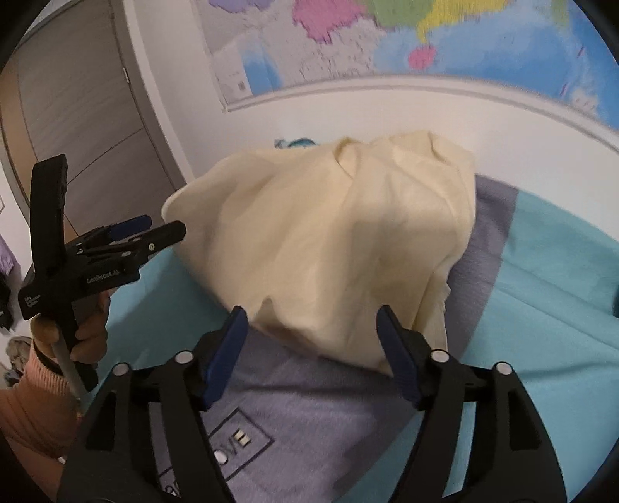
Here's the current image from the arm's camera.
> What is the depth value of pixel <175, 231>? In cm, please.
~17.1 centimetres.
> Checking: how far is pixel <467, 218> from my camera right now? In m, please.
~0.159 metres.
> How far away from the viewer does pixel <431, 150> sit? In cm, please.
~18.3 centimetres.
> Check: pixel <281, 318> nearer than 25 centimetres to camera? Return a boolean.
True
